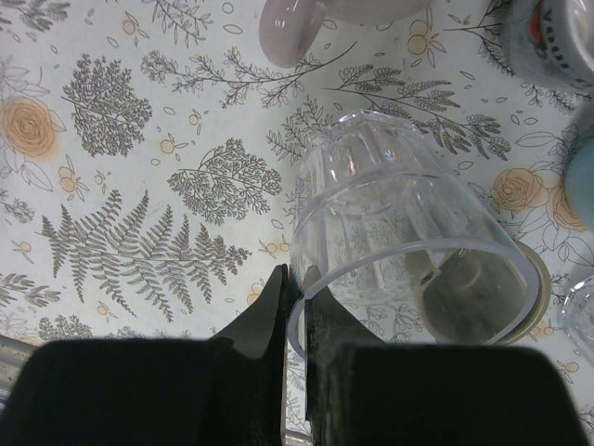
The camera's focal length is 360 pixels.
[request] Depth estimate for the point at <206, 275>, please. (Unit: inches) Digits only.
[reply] 10.3
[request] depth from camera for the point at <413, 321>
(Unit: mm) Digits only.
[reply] 245
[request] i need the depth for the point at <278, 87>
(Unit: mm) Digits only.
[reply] 217
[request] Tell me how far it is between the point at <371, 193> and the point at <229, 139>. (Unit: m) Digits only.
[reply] 0.129
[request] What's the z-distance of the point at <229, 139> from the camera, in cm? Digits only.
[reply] 23.0
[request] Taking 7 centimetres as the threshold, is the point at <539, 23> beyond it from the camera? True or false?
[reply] true
